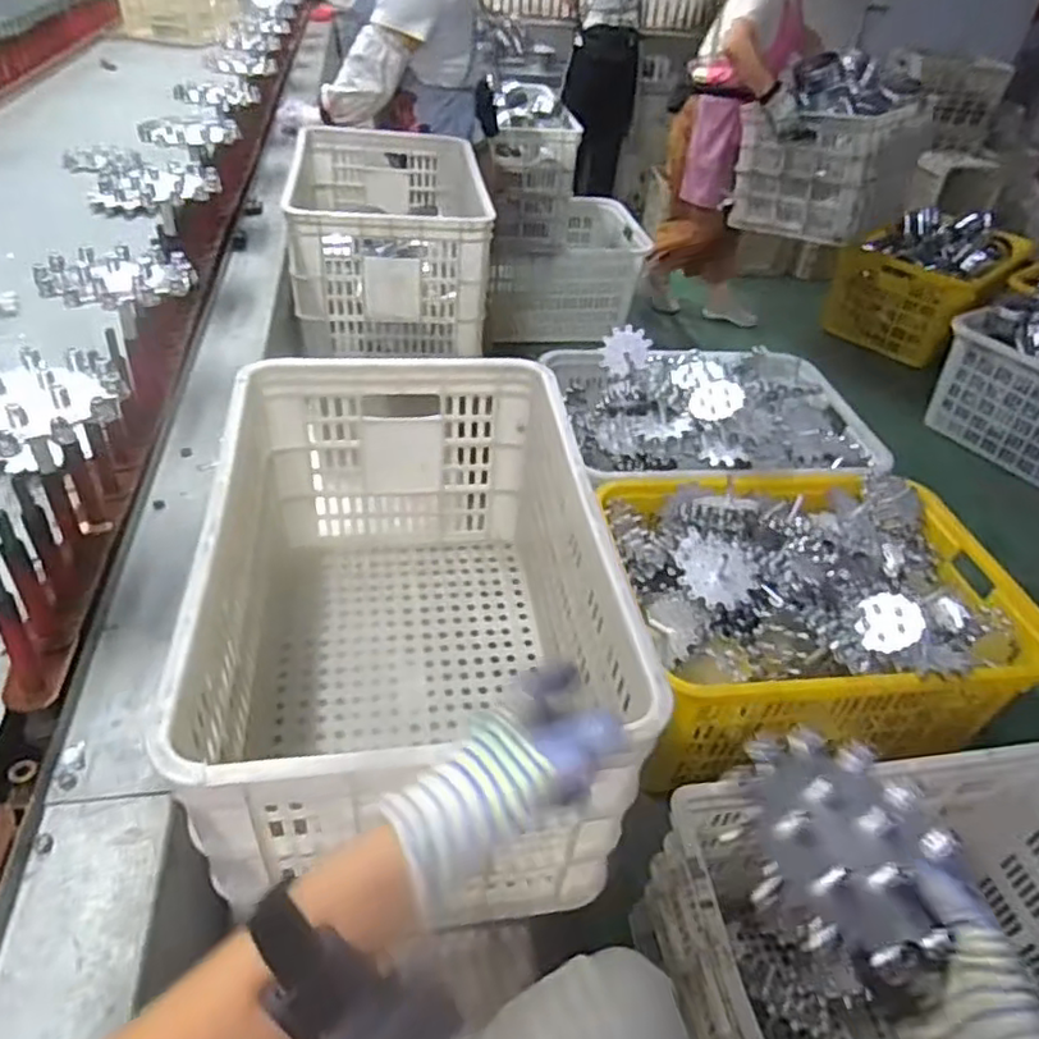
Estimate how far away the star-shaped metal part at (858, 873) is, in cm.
46.9
